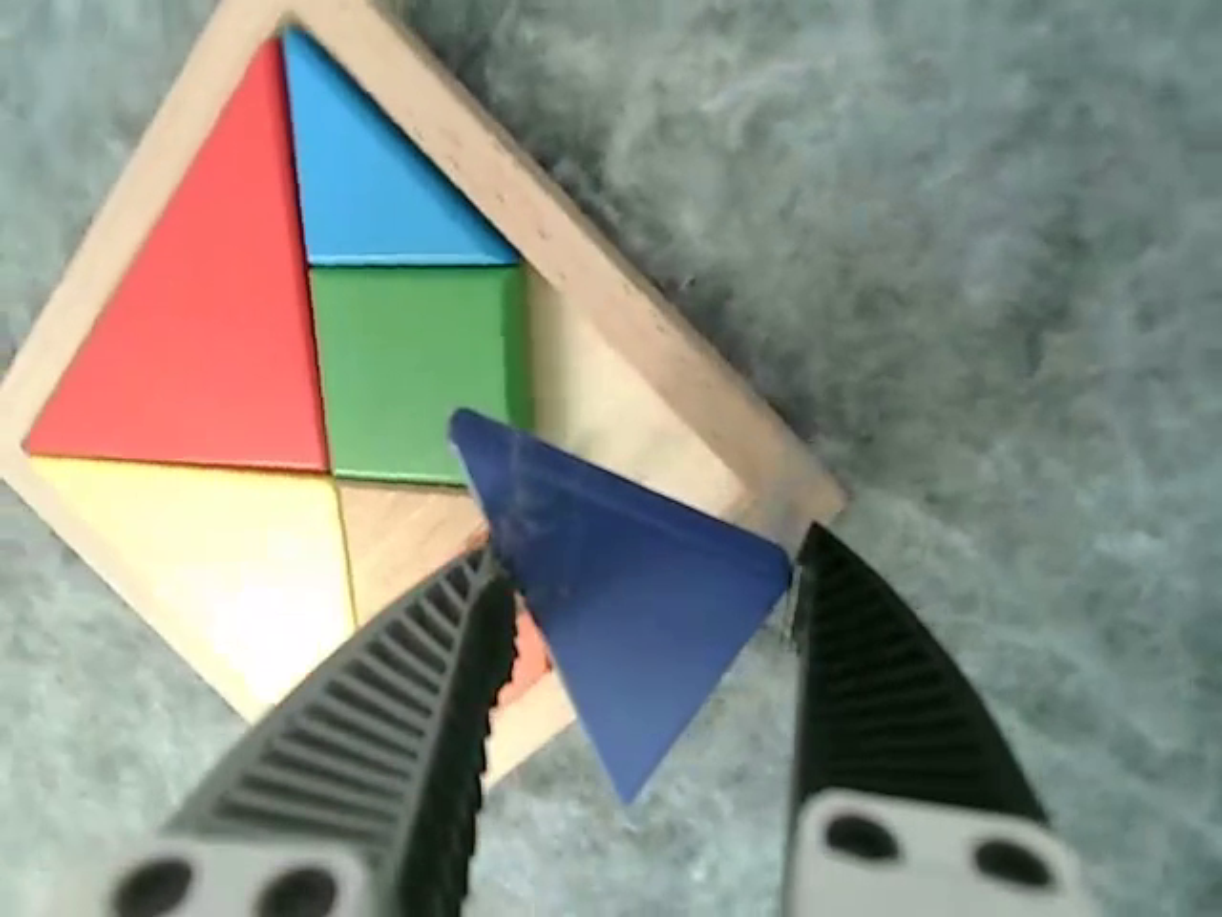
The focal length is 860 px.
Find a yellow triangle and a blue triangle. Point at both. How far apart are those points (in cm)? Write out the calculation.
Yellow triangle: at (235, 549), depth ≈ 16.1 cm
Blue triangle: at (646, 591), depth ≈ 11.6 cm
Difference in the image plane ≈ 7.4 cm
Depth difference = 16.1 − 11.6 = 4.5 cm
Straight-line distance = √(difference in the image plane² + depth difference²) = √(7.4² + 4.5²) = 8.7 cm
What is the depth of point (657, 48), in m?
0.124
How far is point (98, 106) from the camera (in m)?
0.151
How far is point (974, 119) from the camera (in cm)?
11.6
